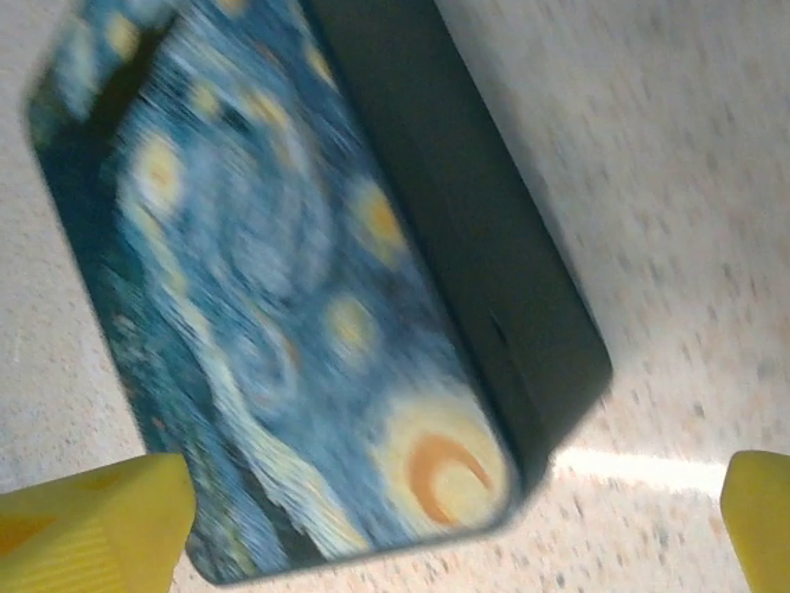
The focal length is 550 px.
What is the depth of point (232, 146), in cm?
13.0
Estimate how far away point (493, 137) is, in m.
0.168
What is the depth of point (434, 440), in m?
0.111
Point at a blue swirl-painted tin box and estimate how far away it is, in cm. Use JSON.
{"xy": [344, 319], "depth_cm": 11.9}
